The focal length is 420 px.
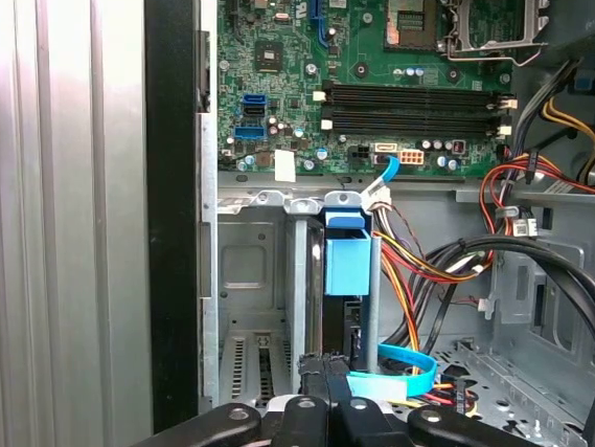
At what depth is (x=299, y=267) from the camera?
0.193m

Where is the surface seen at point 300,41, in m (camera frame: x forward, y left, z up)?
(0.316, -0.002, 0.139)

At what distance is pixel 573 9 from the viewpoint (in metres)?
0.286

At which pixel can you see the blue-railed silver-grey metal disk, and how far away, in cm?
(344, 283), 19.3 cm

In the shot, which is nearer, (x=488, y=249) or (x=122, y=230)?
(x=488, y=249)

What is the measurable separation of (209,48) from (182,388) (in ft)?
0.461

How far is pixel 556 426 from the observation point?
0.242 meters

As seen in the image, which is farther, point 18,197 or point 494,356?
point 494,356

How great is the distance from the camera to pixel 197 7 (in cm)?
16.0

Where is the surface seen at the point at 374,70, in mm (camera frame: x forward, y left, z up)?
(324, -61, 120)

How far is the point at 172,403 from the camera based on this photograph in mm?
172

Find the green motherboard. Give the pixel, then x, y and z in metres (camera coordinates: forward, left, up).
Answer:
(272, 93), at (0.317, 0.019, 0.100)

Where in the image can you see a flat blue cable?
[425, 380]

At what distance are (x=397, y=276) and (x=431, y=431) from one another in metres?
0.191

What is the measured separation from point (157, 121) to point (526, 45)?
0.944 feet

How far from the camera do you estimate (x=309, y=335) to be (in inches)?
7.90

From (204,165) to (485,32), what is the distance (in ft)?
0.909

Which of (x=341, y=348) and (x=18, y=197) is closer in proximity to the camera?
(x=341, y=348)

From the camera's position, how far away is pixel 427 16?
32.3 cm

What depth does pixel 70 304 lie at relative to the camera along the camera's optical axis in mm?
336
